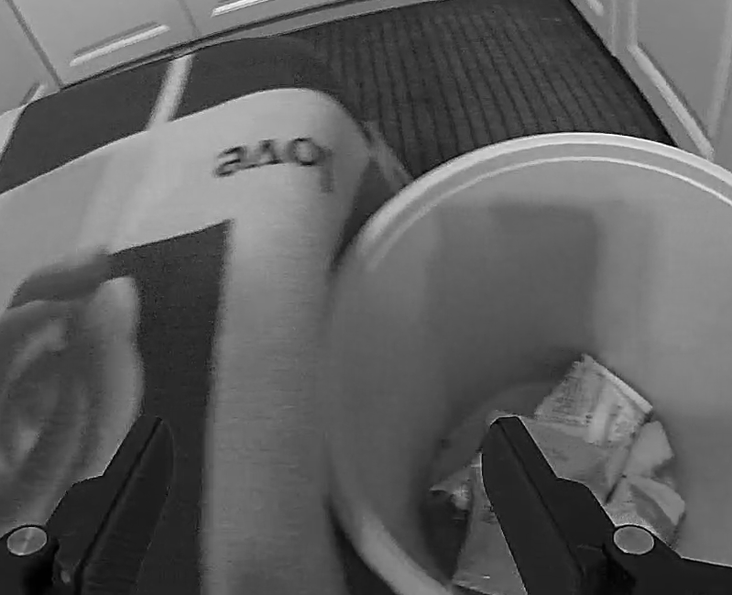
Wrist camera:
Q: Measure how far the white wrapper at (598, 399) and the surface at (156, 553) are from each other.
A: About 0.353 metres
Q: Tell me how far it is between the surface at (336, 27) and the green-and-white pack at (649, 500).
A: About 1.304 metres
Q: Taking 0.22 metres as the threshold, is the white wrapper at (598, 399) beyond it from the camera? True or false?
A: True
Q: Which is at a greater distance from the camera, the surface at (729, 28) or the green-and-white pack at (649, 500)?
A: The surface at (729, 28)
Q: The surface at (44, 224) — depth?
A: About 0.244 metres
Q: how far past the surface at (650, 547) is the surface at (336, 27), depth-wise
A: About 1.250 metres
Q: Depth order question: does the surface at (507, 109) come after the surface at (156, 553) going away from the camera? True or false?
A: True
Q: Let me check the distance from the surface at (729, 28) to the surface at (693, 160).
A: About 0.459 metres
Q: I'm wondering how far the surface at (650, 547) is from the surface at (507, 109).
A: About 1.035 metres
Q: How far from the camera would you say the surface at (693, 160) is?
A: About 0.268 metres
